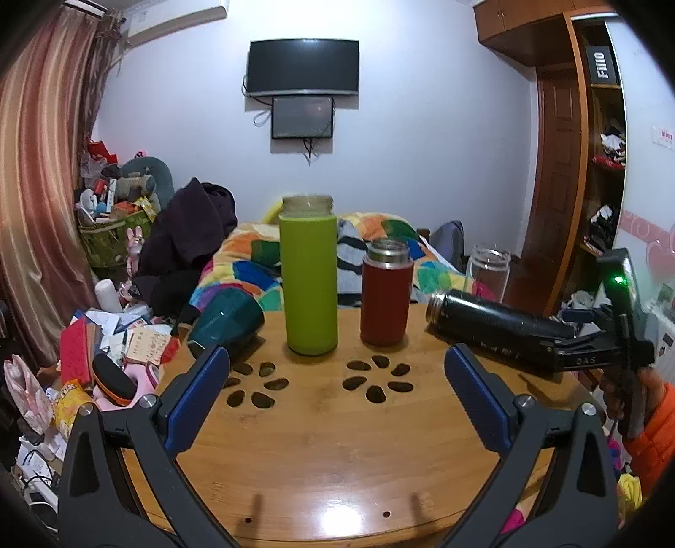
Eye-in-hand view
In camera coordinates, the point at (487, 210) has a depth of 1.97 m.
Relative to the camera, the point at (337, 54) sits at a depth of 1.28 m.
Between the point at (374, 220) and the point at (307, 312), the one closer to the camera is the point at (307, 312).
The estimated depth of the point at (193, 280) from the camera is 0.70 m.
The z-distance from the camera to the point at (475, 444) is 0.17 m.
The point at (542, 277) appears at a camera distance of 1.83 m.
